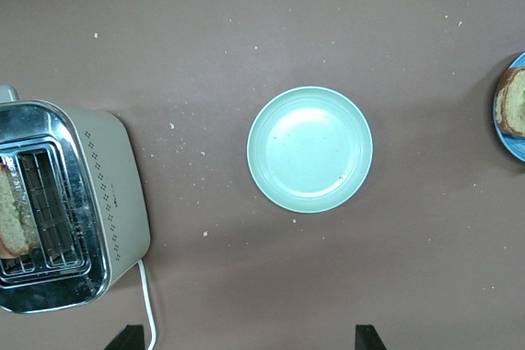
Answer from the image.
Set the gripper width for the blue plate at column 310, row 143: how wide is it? It measures about 20.0 cm.
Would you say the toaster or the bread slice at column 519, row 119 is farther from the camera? The bread slice, I'd say.
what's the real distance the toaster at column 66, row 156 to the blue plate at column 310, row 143 34.9 cm or so.
